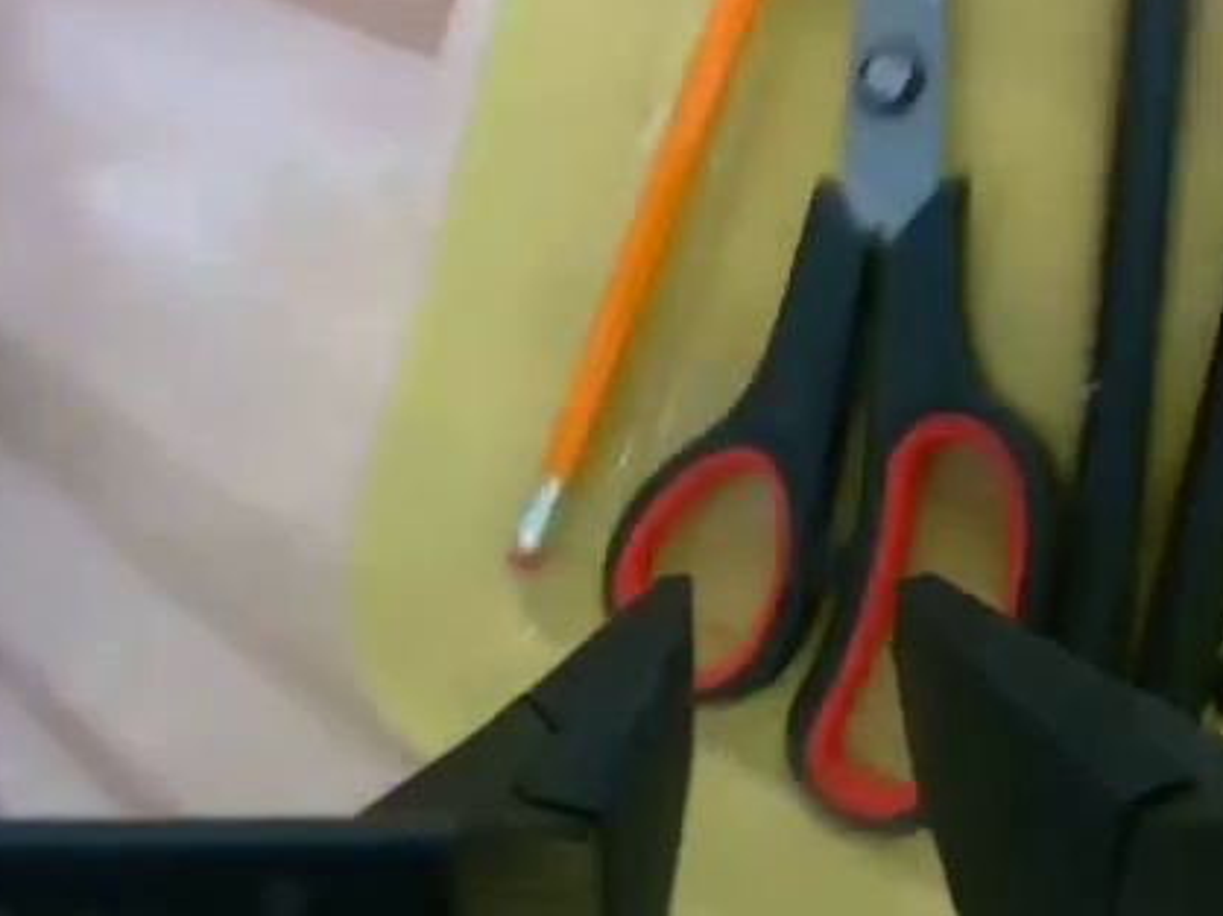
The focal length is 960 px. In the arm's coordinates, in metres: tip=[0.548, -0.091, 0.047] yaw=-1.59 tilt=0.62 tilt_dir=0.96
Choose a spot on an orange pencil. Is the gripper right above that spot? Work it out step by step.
Orange pencil: at (656, 232)
Where the gripper would land: (941, 576)
Offset right in the image ≈ -0.050 m
Offset up in the image ≈ 0.058 m
Image right, in the arm's axes = (cos(yaw), sin(yaw)) = (cos(-1.59), sin(-1.59)) = (-0.019, -1.000)
Image up, in the arm's axes = (-sin(yaw), cos(yaw)) = (1.000, -0.019)
Move = offset right · image right + offset up · image up = -0.050 · (-0.019, -1.000) + 0.058 · (1.000, -0.019) = (0.059, 0.049) m
New position = tip + move = (0.548, -0.091) + (0.059, 0.049) = (0.607, -0.042) m
Length of the move = √(0.059² + 0.049²) = 0.077 m
Lined up (within 0.02 m)? 0.077 ≥ 0.02, so no
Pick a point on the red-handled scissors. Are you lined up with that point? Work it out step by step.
Red-handled scissors: at (861, 496)
Where the gripper would land: (941, 576)
Offset right in the image ≈ -0.010 m
Offset up in the image ≈ 0.013 m
Image right, in the arm's axes = (cos(yaw), sin(yaw)) = (cos(-1.59), sin(-1.59)) = (-0.019, -1.000)
Image up, in the arm's axes = (-sin(yaw), cos(yaw)) = (1.000, -0.019)
Move = offset right · image right + offset up · image up = -0.010 · (-0.019, -1.000) + 0.013 · (1.000, -0.019) = (0.013, 0.010) m
New position = tip + move = (0.548, -0.091) + (0.013, 0.010) = (0.561, -0.081) m
Length of the move = √(0.013² + 0.010²) = 0.016 m
Lined up (within 0.02 m)? 0.016 < 0.02, so yes
